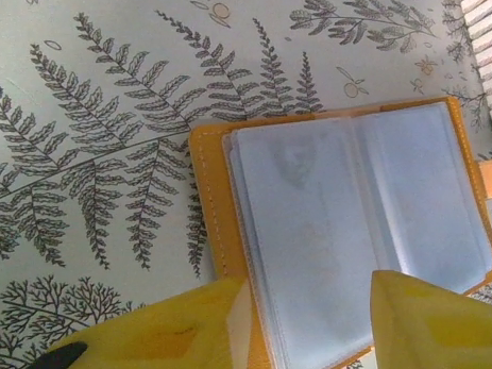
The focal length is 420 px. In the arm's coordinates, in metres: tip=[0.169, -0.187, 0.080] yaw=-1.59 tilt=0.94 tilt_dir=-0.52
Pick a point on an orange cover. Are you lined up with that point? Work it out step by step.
Orange cover: pixel (206, 141)
Going straight down, the gripper lands at: (207, 291)
Offset right in the picture ≈ -0.007 m
Offset up in the picture ≈ 0.052 m
Picture right, in the arm's axes = (cos(yaw), sin(yaw)) = (cos(-1.59), sin(-1.59)) = (-0.019, -1.000)
Picture up, in the arm's axes = (-sin(yaw), cos(yaw)) = (1.000, -0.019)
Move = offset right * picture right + offset up * picture up = -0.007 * (-0.019, -1.000) + 0.052 * (1.000, -0.019) = (0.052, 0.006) m
Goal = tip + move = (0.169, -0.187) + (0.052, 0.006) = (0.221, -0.181) m
Length of the move = sqrt(0.052^2 + 0.006^2) = 0.052 m
Lined up (within 0.02 m)? 0.052 >= 0.02, so no
